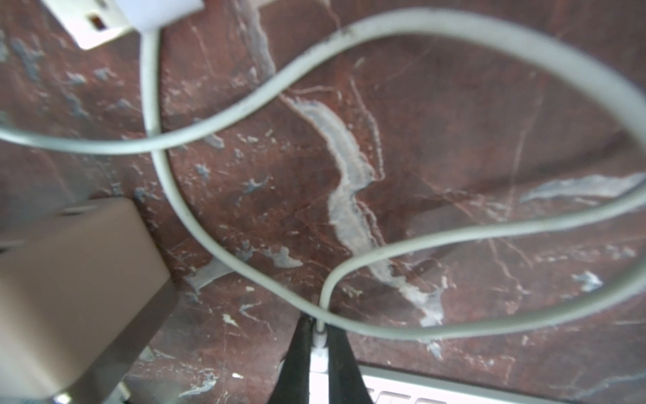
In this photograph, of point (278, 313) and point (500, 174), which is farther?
point (278, 313)

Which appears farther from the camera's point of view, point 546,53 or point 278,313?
point 278,313

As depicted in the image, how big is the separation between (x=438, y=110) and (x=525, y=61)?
2.0 cm

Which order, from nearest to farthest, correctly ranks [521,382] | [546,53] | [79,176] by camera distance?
[546,53] → [79,176] → [521,382]

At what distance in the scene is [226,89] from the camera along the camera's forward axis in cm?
6.2

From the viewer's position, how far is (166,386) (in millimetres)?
129

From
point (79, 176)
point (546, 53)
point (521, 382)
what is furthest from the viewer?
point (521, 382)

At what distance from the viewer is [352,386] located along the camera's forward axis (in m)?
0.061

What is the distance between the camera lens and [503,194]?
0.067m

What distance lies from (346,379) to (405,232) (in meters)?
0.044

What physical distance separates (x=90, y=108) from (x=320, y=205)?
2.92 inches

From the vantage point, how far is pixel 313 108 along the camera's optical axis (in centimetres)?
6.2

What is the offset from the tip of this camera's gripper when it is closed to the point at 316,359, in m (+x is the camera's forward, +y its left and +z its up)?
(0.009, 0.001, -0.018)

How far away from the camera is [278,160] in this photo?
0.226 ft

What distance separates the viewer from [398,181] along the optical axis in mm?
68

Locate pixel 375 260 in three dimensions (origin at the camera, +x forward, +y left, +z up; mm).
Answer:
(80, -21, -20)

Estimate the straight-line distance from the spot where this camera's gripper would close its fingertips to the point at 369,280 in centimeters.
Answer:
3.1

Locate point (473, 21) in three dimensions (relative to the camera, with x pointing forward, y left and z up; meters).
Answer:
(0.051, -0.035, 0.037)

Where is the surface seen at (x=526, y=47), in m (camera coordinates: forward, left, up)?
(0.052, -0.048, 0.033)

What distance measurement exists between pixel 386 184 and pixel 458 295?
0.051 metres

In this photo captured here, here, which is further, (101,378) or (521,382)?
(521,382)

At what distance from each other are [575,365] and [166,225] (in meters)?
0.171

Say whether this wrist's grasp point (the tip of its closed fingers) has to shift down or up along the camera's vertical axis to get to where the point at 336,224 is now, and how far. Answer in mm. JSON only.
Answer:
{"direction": "up", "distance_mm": 43}

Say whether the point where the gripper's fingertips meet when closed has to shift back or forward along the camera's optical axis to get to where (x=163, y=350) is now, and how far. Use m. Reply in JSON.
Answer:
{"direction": "forward", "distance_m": 0.020}

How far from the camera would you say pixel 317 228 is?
0.254ft

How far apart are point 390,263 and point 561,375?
94 millimetres

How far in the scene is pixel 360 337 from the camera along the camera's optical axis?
0.098 metres
